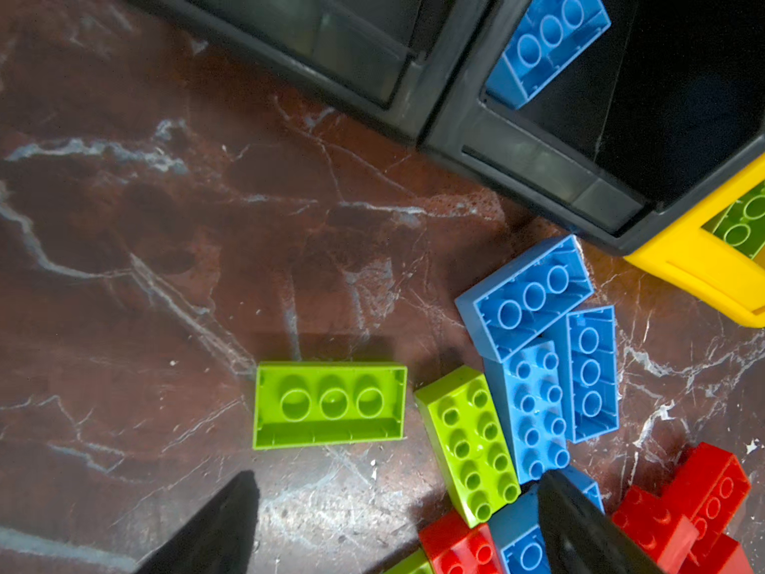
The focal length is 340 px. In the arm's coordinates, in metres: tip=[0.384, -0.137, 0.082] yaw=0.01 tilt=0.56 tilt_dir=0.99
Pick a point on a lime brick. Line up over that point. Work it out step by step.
Lime brick: pixel (330, 404)
Going straight down, the gripper lands at: (353, 416)
Offset right in the image: about -0.011 m
Offset up in the image: about 0.006 m
Image right, in the arm's axes = (cos(yaw), sin(yaw)) = (cos(0.01), sin(0.01)) = (1.000, 0.010)
Image up, in the arm's axes = (-sin(yaw), cos(yaw)) = (-0.010, 1.000)
Move = offset right * image right + offset up * image up = -0.011 * (1.000, 0.010) + 0.006 * (-0.010, 1.000) = (-0.011, 0.006) m
New position = tip + move = (0.384, -0.137) + (-0.011, 0.006) = (0.373, -0.131) m
Length of the move = sqrt((-0.011)^2 + 0.006^2) = 0.013 m
Lined up before moving (within 0.02 m)? 0.013 < 0.02, so yes
